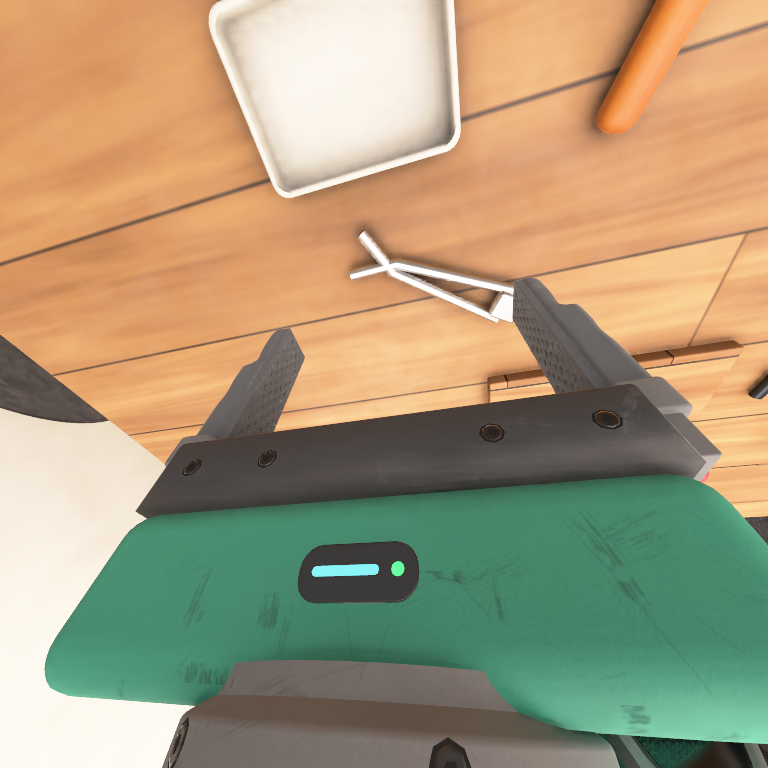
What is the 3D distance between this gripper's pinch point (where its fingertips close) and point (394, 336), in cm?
16.0

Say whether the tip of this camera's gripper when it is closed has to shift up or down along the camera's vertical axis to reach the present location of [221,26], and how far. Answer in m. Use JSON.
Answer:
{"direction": "up", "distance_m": 0.168}

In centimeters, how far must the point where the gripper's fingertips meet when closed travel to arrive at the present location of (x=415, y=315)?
14.9

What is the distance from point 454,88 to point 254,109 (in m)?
0.13

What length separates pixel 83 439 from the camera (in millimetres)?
1226

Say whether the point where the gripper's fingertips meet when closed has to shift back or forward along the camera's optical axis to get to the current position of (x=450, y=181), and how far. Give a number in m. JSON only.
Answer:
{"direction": "forward", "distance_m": 0.068}

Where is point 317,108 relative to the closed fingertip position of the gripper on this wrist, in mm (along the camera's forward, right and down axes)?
(42, -51, -149)

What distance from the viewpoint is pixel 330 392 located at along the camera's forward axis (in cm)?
36.6

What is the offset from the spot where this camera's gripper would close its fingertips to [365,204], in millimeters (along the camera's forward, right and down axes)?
(80, -22, -110)

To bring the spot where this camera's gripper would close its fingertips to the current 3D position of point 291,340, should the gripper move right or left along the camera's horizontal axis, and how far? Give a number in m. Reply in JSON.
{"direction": "left", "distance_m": 0.055}

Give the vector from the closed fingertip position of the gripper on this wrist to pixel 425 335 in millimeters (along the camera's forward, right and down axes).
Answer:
(157, 36, -20)

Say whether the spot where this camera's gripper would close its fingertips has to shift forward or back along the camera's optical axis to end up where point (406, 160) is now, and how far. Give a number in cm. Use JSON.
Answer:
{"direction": "forward", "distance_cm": 4.4}

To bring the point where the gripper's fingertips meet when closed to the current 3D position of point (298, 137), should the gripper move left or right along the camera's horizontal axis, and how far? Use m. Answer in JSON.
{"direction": "left", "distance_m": 0.066}

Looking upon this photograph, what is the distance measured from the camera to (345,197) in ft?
0.74

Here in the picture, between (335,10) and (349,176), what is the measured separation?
7.7 centimetres

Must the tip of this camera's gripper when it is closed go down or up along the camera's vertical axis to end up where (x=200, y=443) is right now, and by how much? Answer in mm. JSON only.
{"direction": "down", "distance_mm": 47}

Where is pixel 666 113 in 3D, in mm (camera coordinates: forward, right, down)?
(189, 183, -175)

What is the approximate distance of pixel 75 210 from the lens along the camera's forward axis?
24.1cm

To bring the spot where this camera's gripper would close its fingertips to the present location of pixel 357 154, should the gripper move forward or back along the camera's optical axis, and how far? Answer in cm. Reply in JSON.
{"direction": "forward", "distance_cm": 5.7}

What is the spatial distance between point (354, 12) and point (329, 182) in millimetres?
82
